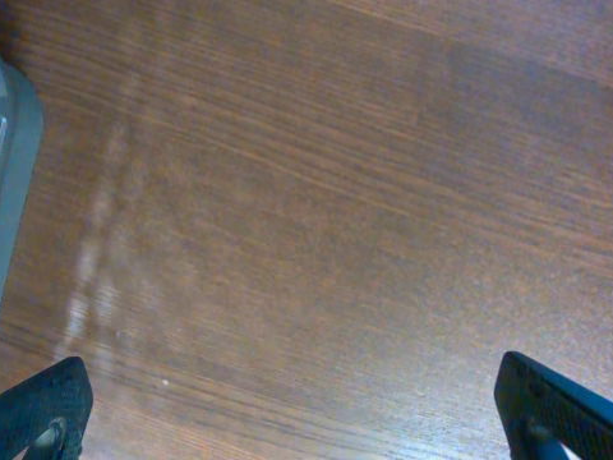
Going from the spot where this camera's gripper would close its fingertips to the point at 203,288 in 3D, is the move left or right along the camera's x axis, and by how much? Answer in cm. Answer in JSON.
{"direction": "left", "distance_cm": 6.2}

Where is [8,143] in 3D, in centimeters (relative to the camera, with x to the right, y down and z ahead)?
(-16.8, -4.9, 22.7)

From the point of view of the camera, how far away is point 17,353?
0.272m

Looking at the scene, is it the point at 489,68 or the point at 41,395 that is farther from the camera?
the point at 489,68

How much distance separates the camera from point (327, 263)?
0.259 metres

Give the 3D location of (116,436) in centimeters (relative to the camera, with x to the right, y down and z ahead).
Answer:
(-12.7, 13.9, 27.3)

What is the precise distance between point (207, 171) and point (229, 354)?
117 millimetres

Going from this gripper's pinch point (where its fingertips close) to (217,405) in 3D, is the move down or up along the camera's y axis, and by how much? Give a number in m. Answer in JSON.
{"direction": "down", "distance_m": 0.081}

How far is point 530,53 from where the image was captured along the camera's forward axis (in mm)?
246

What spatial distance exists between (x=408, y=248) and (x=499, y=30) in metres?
0.140

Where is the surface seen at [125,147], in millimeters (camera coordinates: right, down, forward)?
(-115, -52, 261)

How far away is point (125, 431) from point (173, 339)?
72 millimetres

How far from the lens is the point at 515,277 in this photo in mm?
254

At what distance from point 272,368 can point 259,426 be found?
0.130 feet

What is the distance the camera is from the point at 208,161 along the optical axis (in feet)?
0.849

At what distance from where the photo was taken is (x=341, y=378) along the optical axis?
26.3 cm

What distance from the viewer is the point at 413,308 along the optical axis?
258mm

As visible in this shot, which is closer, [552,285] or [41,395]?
[41,395]

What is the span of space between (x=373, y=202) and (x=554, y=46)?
0.139 m

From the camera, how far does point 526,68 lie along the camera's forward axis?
24.7 centimetres

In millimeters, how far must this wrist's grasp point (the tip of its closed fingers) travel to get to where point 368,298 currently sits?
169

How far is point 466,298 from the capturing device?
25.6 cm

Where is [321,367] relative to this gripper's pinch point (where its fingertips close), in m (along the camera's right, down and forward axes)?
(0.013, 0.053, 0.168)

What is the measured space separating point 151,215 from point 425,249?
174 millimetres

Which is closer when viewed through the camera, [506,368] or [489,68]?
[506,368]
